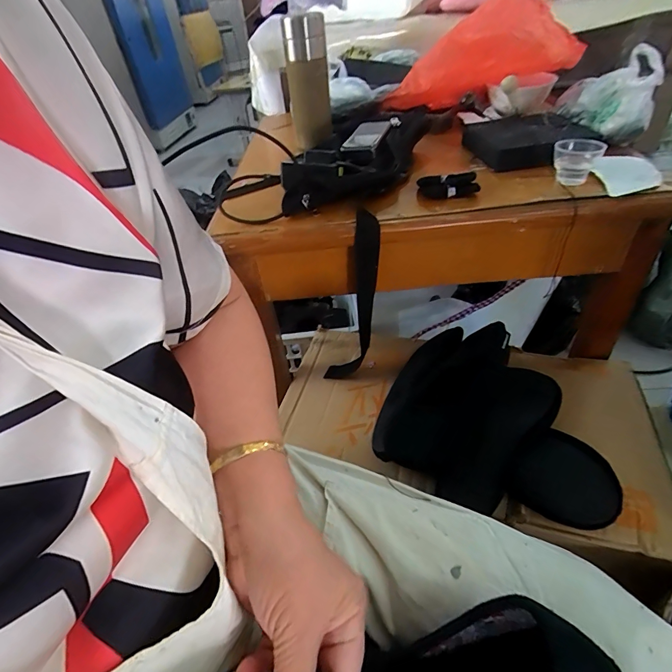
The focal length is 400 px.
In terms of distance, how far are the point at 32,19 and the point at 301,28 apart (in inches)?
23.41

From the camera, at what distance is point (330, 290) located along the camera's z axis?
57.1 centimetres

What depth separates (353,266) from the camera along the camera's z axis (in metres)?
0.542

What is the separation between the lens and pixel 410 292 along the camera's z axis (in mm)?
1211

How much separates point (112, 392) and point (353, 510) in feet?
0.801

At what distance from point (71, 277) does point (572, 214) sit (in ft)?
1.728

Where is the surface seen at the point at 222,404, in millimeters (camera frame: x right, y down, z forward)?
(-83, 50, 288)

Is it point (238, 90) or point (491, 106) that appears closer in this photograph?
point (491, 106)

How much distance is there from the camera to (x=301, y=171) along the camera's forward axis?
0.503 m

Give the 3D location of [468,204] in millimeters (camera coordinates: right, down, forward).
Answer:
(165, -164, 494)

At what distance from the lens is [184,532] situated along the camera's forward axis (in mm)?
241

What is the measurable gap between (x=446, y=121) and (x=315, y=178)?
36.1cm

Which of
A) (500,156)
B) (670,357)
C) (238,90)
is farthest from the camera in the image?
(238,90)

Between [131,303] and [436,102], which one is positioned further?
[436,102]

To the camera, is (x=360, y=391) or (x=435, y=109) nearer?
(x=360, y=391)

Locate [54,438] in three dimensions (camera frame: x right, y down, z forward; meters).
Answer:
(-0.112, 0.041, 0.158)

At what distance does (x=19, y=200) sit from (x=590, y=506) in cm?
58.7

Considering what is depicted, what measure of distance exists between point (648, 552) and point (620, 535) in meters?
0.033

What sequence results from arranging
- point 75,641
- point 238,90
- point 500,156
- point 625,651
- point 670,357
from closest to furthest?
point 75,641
point 625,651
point 500,156
point 670,357
point 238,90

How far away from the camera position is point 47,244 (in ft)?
0.504

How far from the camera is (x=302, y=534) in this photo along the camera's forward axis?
0.832 feet

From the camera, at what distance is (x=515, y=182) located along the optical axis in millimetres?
527

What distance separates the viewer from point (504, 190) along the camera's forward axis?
1.669 feet
